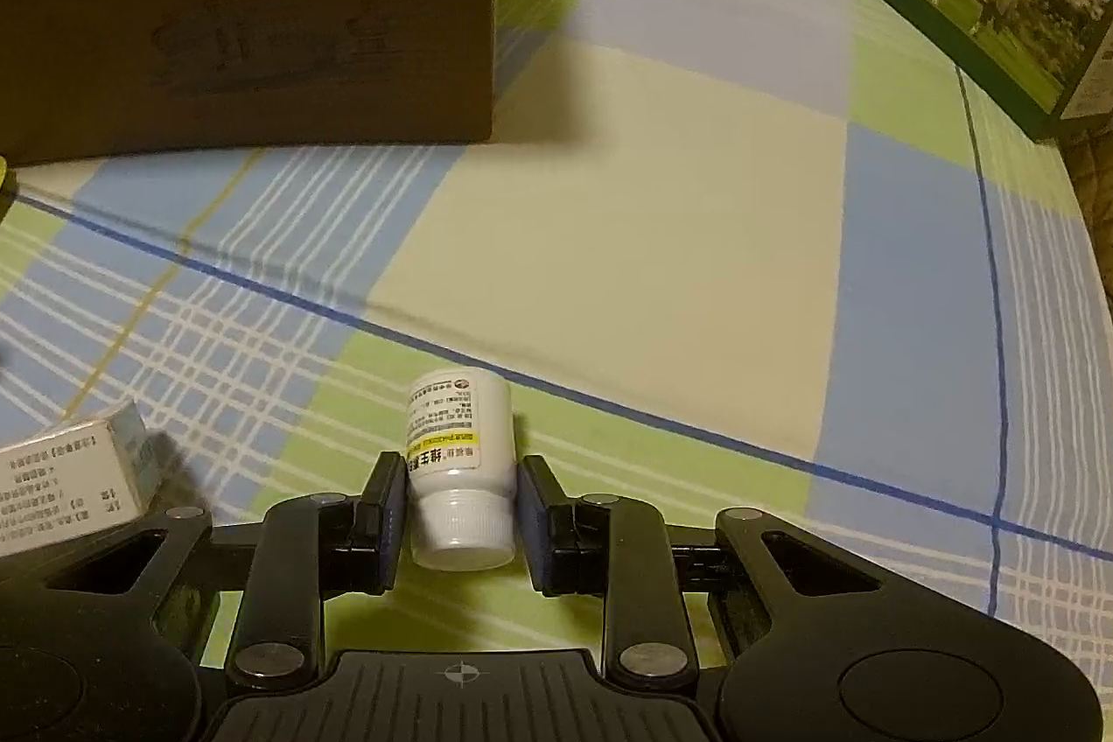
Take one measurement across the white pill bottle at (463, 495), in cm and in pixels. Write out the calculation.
True size ≈ 4.4 cm
Edges: (454, 370), (469, 571)
Size in pixels = √((469 − 454)² + (571 − 370)²) = 202 px
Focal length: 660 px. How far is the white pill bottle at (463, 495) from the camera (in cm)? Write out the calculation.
Distance = focal length × true size ÷ size in pixels = 660 × 4.4 ÷ 202 = 14.4 cm
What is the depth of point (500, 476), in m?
0.13
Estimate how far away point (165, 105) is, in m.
0.23
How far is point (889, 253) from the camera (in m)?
0.21
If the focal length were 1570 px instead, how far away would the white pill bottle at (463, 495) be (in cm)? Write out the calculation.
Distance = focal length × true size ÷ size in pixels = 1570 × 4.4 ÷ 202 = 34.2 cm
